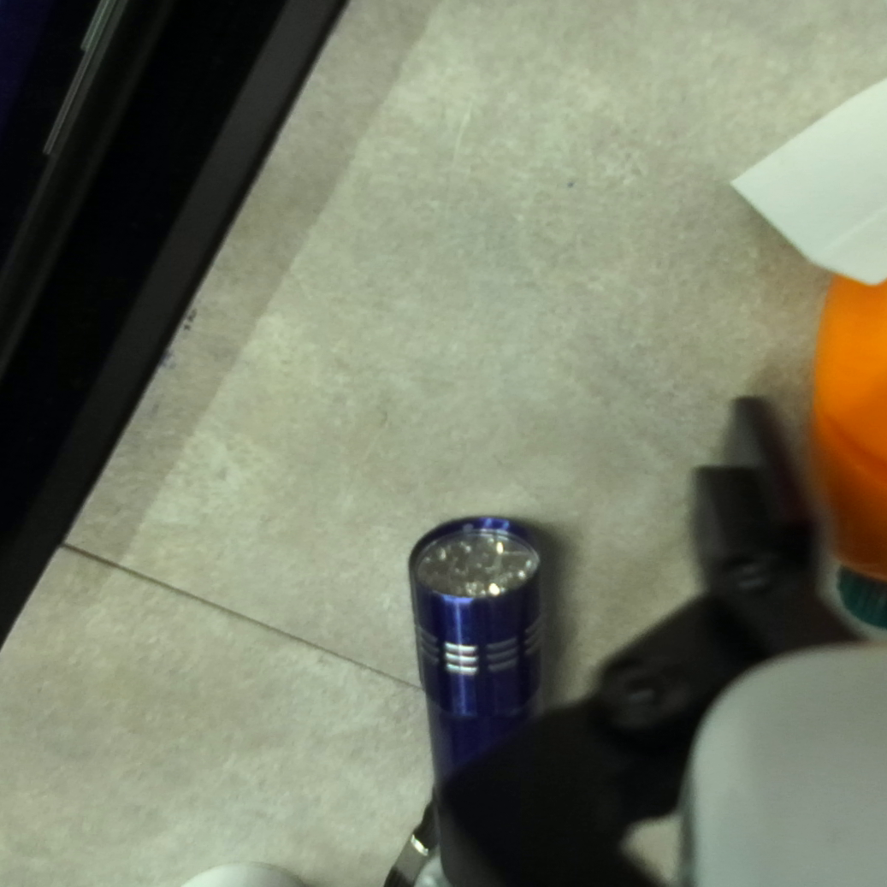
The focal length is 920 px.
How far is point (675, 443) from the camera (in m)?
0.18
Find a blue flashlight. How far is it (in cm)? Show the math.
Position in the image: (476, 621)
Edges: (417, 652), (546, 639)
Span in the image = √((546 − 417)² + (652 − 639)²) = 130 px
True span ≈ 2.4 cm
Depth = focal length × true span / span in the image = 920 × 2.4 / 130 = 17.0 cm
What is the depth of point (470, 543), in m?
0.17
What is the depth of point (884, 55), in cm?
14.6
